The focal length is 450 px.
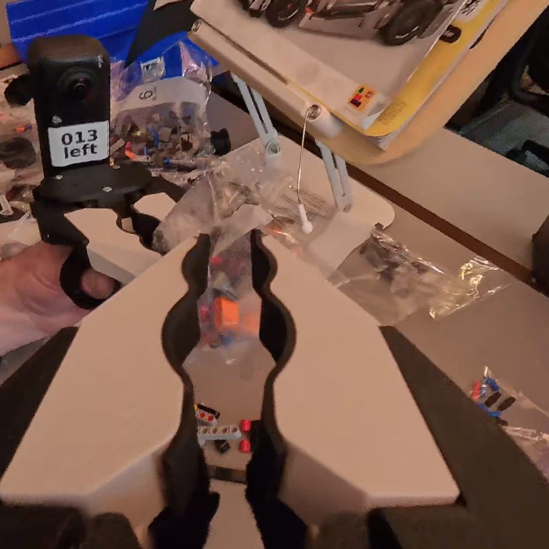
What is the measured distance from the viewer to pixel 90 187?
10.86 inches

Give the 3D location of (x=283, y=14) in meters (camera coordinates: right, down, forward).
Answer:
(0.005, -0.219, 0.386)

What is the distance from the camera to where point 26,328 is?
12.82 inches

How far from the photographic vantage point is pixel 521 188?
584 millimetres

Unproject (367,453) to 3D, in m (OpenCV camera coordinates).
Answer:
(0.014, 0.027, 0.070)

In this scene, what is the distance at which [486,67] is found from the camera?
0.313 meters

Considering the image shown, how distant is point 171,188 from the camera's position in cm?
29.1

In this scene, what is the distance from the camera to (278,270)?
11.4 cm

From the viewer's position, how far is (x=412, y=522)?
2.44 inches

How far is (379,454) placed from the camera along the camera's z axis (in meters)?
0.071

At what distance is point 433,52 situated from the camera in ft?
1.036

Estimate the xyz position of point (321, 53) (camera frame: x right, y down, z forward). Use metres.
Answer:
(0.034, -0.175, 0.366)
